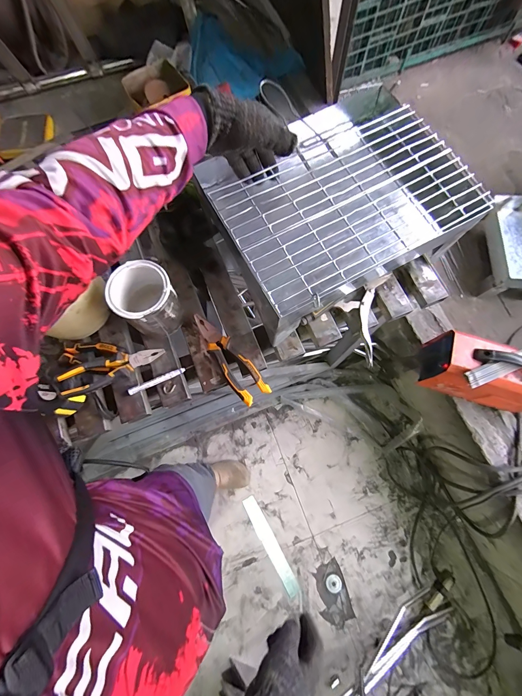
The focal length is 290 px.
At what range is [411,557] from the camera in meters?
1.192

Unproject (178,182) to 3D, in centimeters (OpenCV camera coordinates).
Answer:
(-10.2, -20.4, 35.9)

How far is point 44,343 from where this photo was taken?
1.774ft

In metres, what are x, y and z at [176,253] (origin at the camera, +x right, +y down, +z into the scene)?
(-0.173, -0.194, 0.597)

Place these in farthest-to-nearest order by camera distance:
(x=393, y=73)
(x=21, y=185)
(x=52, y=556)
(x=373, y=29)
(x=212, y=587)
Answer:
(x=393, y=73)
(x=373, y=29)
(x=212, y=587)
(x=21, y=185)
(x=52, y=556)

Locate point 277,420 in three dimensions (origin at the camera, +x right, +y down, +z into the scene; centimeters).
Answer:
(7.8, 33.6, 135.1)

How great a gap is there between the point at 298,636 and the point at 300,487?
84.3 cm

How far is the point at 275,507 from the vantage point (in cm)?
124.4

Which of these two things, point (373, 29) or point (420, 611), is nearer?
point (420, 611)

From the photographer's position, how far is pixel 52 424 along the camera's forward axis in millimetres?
500

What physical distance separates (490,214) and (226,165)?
3.896 ft

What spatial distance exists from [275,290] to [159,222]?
1.178 ft

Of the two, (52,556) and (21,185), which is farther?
(21,185)

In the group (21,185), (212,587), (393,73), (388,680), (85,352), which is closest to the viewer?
(21,185)

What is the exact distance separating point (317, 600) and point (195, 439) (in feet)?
2.627

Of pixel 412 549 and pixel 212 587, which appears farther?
pixel 412 549

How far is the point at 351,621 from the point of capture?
3.733 feet

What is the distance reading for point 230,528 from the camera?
1.215m

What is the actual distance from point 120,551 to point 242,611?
121.2cm

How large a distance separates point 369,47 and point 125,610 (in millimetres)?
1955

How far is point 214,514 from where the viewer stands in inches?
48.31

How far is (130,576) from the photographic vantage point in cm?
26.0

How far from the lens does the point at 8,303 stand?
0.675ft
